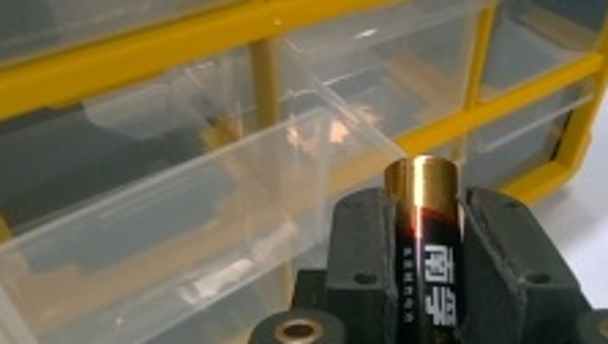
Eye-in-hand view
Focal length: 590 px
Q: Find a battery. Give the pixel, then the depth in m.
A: column 429, row 288, 0.088 meters
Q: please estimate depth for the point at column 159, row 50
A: 0.195 meters
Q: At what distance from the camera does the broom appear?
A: Not found
